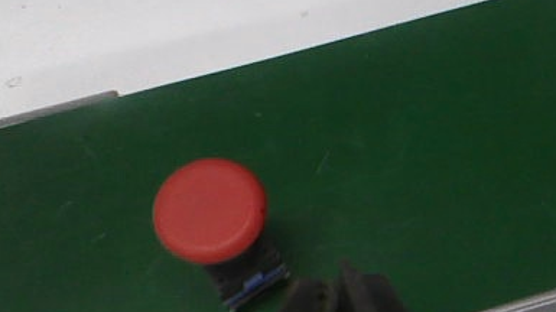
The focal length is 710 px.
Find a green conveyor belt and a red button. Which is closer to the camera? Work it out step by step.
Green conveyor belt: pixel (533, 142), depth ≈ 32.4 cm
Red button: pixel (210, 204), depth ≈ 25.9 cm
Depths: 25.9 < 32.4
Closer: red button
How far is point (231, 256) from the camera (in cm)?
25.7
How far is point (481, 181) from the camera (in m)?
0.32
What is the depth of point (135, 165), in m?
0.33
